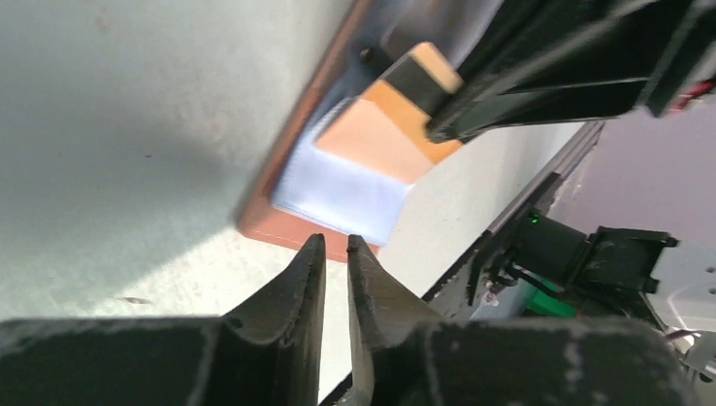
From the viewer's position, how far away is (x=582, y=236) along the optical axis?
1.426ft

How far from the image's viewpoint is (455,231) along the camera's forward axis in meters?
0.333

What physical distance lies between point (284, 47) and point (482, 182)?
0.789ft

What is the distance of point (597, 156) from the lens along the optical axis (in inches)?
27.11

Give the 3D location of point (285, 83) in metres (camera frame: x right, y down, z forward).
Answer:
(-0.024, -0.040, 0.138)

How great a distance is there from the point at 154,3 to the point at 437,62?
93mm

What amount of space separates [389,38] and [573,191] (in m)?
0.629

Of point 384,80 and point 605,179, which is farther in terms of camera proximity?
point 605,179

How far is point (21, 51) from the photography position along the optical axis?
8.1 cm

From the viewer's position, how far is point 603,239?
418 mm

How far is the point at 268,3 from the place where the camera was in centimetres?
12.0

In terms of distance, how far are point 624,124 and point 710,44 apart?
59.3cm

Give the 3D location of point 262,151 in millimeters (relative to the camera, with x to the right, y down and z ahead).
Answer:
(-33, -18, 142)

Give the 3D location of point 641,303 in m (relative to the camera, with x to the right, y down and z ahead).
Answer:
(0.242, 0.086, 0.366)

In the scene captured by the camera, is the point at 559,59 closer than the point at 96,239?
No

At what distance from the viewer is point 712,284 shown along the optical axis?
33.7 cm

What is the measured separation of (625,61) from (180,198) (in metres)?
0.158

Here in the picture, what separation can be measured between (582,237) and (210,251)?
0.403 metres

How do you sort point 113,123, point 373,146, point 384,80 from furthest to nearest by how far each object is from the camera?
1. point 373,146
2. point 384,80
3. point 113,123

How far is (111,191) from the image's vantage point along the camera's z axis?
107 millimetres

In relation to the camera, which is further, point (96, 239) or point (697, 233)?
point (697, 233)

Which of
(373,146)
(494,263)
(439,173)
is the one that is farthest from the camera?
(494,263)

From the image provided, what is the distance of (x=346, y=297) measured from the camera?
0.782ft
